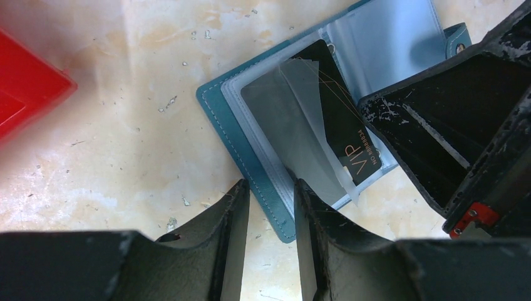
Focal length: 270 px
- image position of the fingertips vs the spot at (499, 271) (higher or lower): higher
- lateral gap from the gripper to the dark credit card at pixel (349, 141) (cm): 4.7 right
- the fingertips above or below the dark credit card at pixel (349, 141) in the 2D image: below
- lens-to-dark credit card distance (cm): 16.2
